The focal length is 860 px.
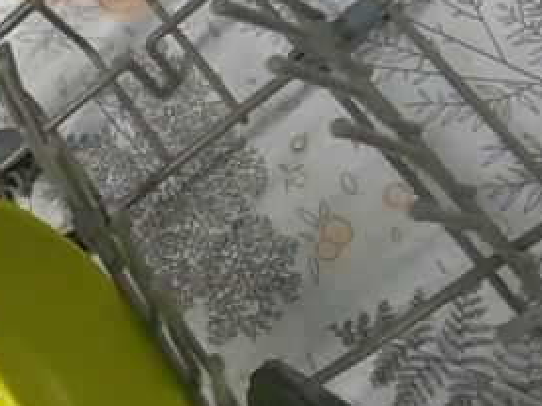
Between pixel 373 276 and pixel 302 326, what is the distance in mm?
30

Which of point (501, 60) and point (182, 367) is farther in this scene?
point (501, 60)

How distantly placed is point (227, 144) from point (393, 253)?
7.5 centimetres

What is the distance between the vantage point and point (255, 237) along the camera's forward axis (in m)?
0.331

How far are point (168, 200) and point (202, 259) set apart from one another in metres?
0.028

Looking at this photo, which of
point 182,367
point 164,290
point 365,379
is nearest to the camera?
point 182,367

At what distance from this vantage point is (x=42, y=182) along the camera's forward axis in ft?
1.172

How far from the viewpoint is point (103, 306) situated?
0.272 metres

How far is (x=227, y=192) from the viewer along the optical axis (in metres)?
0.337

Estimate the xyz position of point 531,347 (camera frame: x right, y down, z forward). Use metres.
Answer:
(0.082, 0.048, 0.301)

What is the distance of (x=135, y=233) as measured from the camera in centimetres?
34.3

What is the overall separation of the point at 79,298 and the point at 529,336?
0.482 feet

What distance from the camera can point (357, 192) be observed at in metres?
0.325

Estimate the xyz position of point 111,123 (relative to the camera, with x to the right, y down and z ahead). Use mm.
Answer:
(-67, -34, 355)

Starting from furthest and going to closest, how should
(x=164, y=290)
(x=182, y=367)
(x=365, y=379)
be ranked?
(x=164, y=290) > (x=365, y=379) > (x=182, y=367)

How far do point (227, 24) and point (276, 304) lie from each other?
114 mm

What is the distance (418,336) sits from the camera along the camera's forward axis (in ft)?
1.017

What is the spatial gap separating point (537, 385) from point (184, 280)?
126 millimetres

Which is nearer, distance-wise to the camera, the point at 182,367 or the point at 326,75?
the point at 182,367

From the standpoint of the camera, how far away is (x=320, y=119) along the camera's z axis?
33.5 cm

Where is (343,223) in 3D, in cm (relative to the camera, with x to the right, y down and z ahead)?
(2.4, 0.8, 32.4)

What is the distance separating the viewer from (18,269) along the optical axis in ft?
0.827
